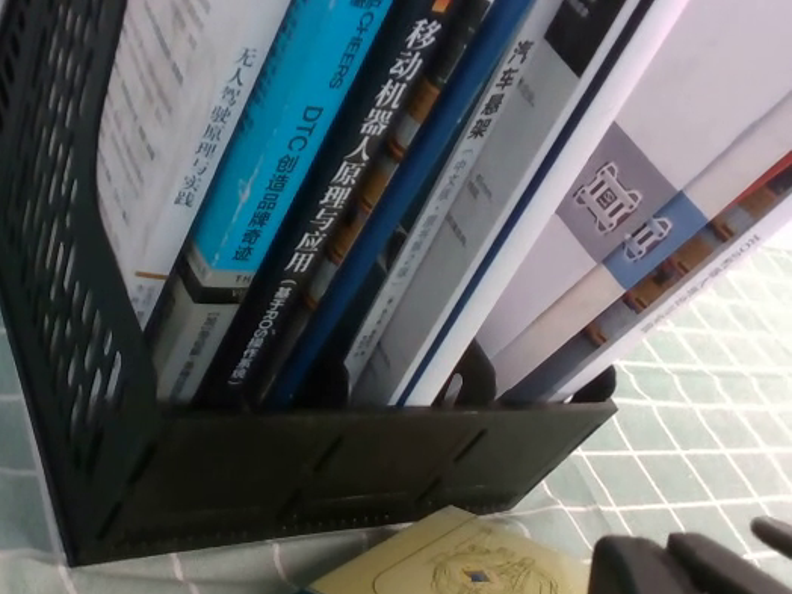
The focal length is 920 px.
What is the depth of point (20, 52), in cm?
42.3
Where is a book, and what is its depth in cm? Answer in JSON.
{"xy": [327, 35], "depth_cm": 25.2}
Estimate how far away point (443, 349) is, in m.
0.35
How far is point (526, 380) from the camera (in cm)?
43.5
